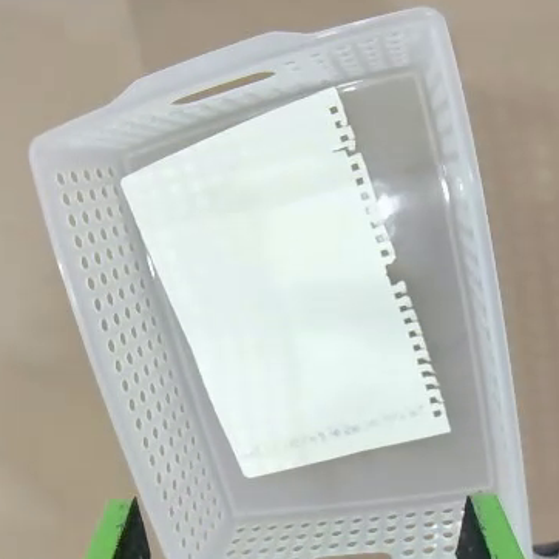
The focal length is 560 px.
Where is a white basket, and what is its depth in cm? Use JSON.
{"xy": [277, 538], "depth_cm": 35.9}
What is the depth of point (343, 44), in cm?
22.2
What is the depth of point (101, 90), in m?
0.312
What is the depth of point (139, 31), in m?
0.296
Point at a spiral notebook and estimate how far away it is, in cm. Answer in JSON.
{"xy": [271, 252], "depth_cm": 32.4}
